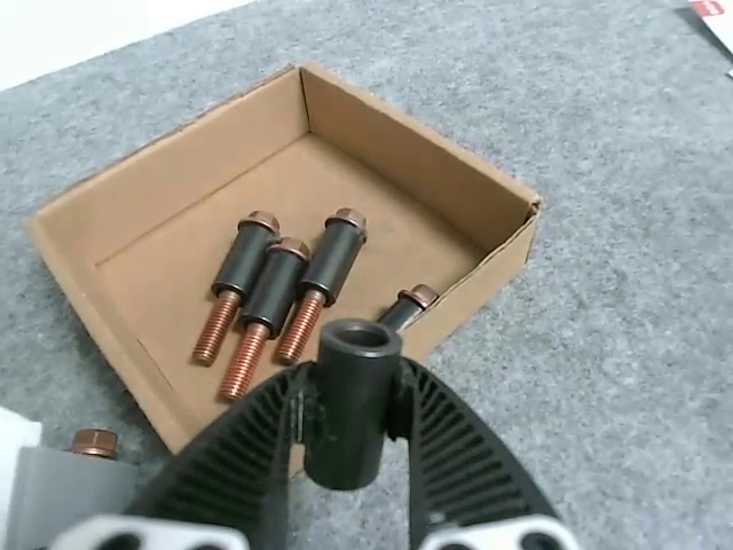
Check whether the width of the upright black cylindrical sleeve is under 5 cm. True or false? True.
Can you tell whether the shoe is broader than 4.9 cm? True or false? No shoe in this image.
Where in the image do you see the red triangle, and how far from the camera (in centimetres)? Not visible.
